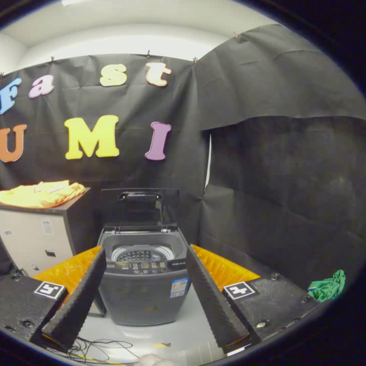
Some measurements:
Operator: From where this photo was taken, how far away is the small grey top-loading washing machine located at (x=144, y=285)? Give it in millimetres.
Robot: 480 millimeters
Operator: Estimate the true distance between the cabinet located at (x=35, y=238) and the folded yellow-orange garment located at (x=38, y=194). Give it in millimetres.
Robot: 194 millimeters
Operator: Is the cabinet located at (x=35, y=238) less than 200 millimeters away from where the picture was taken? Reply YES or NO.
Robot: NO
